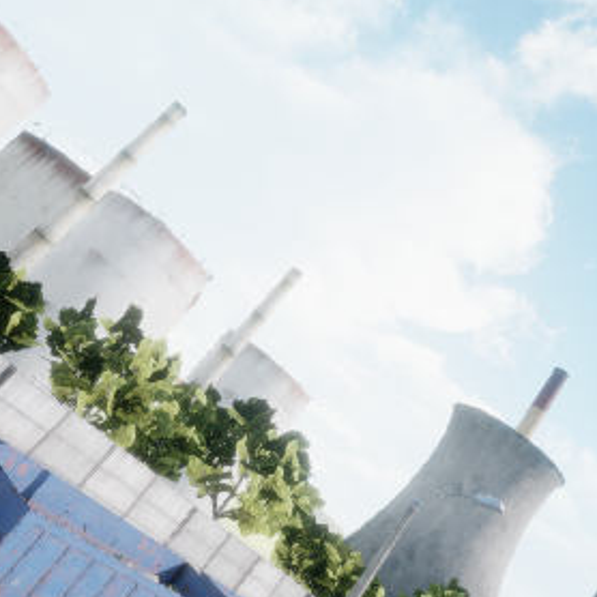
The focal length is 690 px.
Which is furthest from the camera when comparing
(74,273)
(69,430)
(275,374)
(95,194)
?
(275,374)

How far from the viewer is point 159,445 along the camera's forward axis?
118 feet

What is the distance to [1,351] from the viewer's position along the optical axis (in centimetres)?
2604

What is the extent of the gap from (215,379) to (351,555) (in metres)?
27.0

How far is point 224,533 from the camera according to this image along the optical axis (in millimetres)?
33260

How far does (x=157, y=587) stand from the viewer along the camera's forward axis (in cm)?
2084

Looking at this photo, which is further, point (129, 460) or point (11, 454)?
point (129, 460)

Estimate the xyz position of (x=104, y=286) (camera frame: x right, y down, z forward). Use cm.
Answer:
(-1694, -150, 6062)

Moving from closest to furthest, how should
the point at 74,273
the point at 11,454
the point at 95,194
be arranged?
the point at 11,454
the point at 95,194
the point at 74,273

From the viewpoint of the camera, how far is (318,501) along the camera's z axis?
4098 cm

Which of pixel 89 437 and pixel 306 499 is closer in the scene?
pixel 89 437

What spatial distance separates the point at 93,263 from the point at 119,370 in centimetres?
3092

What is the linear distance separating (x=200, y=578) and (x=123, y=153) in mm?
39448

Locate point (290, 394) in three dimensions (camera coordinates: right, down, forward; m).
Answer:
(-0.89, 10.13, 81.12)

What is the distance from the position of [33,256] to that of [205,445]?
23605 millimetres

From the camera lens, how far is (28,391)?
23519 mm

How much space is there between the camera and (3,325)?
25029 millimetres

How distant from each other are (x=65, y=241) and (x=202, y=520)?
1515 inches

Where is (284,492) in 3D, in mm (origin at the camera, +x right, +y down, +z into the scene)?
(-753, 9931, 38810)

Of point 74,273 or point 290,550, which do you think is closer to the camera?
point 290,550

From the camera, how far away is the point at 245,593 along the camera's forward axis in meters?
36.3

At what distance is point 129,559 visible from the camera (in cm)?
2596

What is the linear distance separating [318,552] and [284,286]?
34530 millimetres
